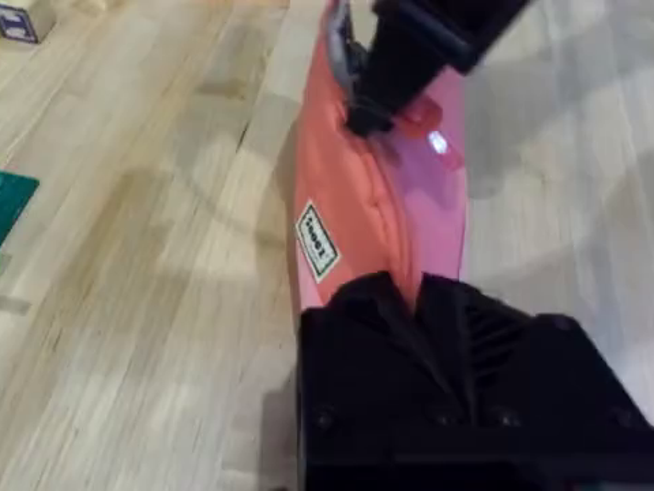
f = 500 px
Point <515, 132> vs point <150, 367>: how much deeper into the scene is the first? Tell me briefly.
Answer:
13.4 centimetres.
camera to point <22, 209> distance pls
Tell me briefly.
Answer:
Depth: 28.6 centimetres.
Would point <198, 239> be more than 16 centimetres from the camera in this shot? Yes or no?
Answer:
yes
